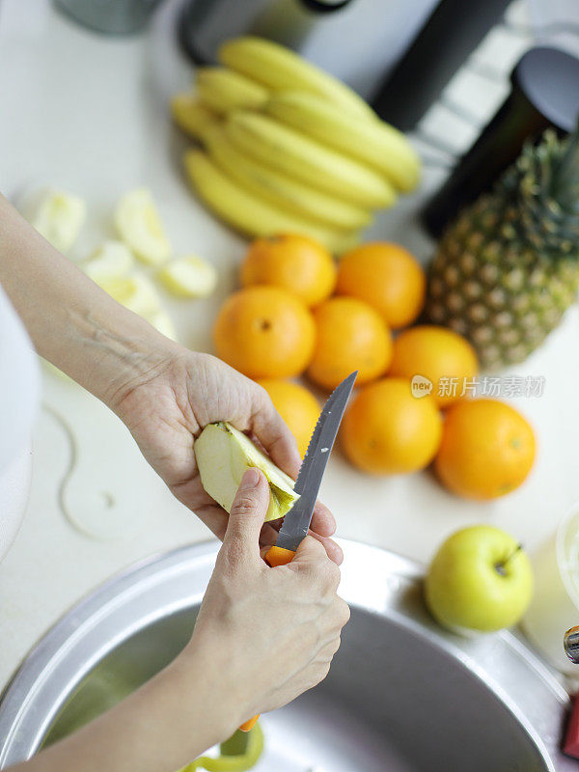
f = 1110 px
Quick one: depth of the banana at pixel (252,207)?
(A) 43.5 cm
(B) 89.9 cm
B

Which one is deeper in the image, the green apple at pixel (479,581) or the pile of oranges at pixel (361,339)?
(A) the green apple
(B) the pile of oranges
B

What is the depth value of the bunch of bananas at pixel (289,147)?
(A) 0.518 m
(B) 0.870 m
B

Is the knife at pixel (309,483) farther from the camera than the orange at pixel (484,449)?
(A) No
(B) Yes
A

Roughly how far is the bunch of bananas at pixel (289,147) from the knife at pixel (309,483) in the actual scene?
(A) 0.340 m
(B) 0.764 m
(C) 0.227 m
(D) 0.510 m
A

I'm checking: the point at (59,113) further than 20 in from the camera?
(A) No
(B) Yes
B

